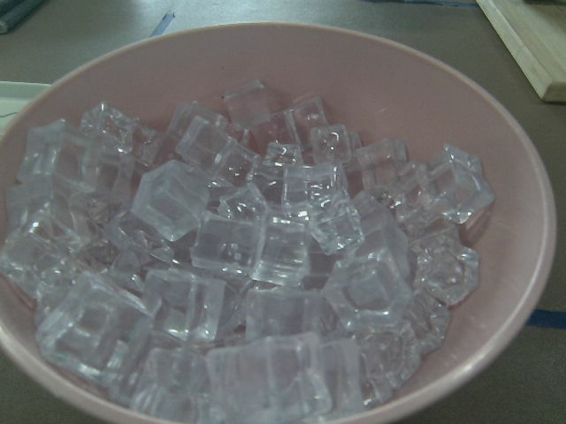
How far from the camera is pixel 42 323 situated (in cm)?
12.1

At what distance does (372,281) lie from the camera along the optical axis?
0.157m

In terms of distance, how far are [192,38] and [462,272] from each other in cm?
17.3

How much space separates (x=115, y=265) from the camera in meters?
0.168

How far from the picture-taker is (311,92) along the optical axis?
0.231 m

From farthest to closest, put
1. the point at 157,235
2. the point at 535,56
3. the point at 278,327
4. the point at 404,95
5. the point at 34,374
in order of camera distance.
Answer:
the point at 535,56, the point at 404,95, the point at 157,235, the point at 278,327, the point at 34,374

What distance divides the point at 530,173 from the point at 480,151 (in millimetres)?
29

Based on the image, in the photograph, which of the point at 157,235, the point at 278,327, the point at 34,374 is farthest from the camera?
the point at 157,235

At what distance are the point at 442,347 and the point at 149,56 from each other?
19.1cm

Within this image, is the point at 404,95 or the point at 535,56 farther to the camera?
the point at 535,56

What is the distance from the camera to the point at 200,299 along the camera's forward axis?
6.37 inches

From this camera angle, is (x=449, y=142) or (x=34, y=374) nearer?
(x=34, y=374)

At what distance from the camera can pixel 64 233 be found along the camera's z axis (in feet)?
0.502

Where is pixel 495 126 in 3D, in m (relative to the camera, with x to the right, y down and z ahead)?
(0.087, -0.036, 0.169)

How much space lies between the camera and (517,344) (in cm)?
20.4

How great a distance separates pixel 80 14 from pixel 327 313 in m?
0.459

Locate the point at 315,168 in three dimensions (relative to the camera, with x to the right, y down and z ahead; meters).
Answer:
(0.016, -0.023, 0.203)

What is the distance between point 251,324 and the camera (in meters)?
0.160

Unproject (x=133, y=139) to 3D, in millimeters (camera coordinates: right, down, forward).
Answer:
(-74, -37, 202)

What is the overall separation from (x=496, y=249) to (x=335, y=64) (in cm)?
12.4

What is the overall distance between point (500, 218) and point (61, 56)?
404 millimetres

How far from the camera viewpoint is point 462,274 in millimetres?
162

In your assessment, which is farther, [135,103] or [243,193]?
[135,103]
